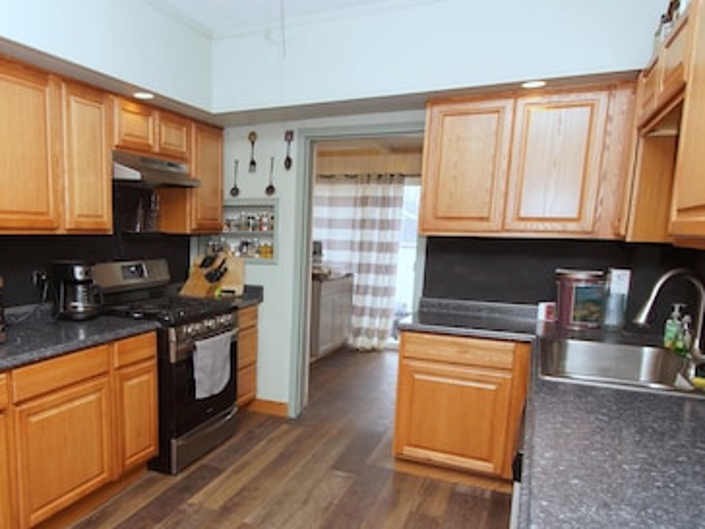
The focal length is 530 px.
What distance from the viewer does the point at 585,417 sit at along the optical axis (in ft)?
5.28

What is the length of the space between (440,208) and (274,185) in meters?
1.25

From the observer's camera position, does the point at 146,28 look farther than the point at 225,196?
No

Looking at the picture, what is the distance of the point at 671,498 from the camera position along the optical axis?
114cm

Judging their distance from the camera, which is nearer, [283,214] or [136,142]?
[136,142]

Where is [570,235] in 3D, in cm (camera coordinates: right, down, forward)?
(109, -13, 303)

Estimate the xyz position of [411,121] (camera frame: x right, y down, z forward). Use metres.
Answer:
(0.32, -0.86, 3.52)

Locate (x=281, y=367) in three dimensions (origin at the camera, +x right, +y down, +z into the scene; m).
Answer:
(-0.54, 0.77, 3.86)

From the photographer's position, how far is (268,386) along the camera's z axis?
12.8ft

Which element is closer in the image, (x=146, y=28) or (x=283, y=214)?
(x=146, y=28)

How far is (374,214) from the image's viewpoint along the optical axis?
6.19 m

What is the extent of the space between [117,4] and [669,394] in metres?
2.81

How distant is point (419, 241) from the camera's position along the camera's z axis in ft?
12.2

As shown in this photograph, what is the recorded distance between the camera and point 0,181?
2.13 metres

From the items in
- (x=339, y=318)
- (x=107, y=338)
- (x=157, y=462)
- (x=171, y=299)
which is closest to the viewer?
(x=107, y=338)

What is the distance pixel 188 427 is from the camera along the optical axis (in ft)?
9.51

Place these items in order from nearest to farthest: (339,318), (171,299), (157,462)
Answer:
1. (157,462)
2. (171,299)
3. (339,318)

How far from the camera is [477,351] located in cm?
295

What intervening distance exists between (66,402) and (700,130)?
2367 millimetres

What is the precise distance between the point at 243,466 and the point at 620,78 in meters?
2.78

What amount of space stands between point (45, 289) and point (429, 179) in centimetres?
225

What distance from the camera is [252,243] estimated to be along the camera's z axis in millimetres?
3896

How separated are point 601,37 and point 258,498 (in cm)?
272
